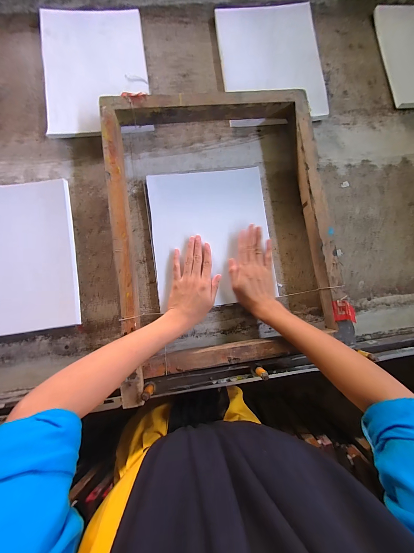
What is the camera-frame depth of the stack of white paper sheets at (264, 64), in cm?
48.6
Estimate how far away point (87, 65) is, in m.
0.444
